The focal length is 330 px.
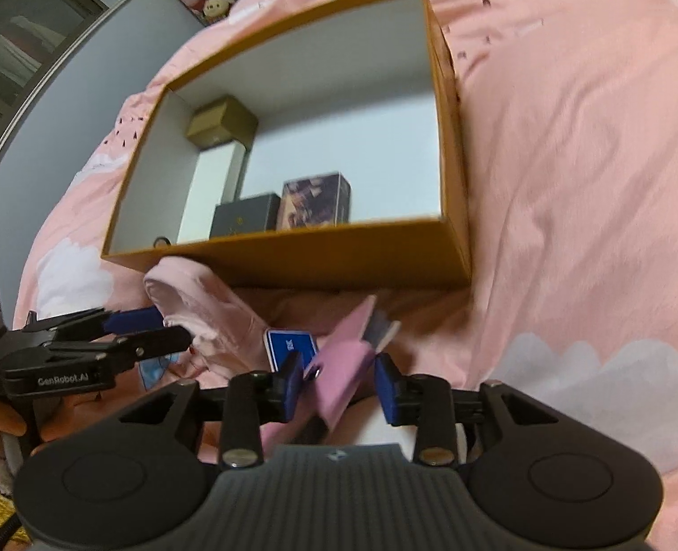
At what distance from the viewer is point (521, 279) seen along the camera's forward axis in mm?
156

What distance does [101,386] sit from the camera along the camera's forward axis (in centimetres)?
14.3

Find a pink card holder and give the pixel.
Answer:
[345, 360]

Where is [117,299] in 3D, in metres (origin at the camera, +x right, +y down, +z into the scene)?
(-0.222, 0.023, 0.281)

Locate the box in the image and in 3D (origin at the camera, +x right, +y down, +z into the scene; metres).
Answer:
(300, 257), at (-0.022, -0.010, 0.189)

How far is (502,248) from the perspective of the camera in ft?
0.565

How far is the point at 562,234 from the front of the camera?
0.439ft

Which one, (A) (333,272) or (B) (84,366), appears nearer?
(B) (84,366)

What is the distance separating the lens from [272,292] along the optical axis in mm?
278

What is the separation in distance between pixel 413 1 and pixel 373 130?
5.13 inches

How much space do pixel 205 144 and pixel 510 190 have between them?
1.069 ft

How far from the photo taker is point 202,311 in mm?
197

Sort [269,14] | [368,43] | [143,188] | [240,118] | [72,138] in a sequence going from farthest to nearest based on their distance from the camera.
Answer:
1. [72,138]
2. [269,14]
3. [240,118]
4. [143,188]
5. [368,43]

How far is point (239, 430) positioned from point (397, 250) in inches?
4.69

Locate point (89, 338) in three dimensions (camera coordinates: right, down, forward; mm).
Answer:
(-200, 50, 209)

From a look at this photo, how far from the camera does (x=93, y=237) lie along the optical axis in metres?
0.295

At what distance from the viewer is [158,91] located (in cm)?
51.1

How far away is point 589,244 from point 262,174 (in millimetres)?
308

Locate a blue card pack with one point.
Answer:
(290, 345)

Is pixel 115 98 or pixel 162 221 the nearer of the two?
pixel 162 221
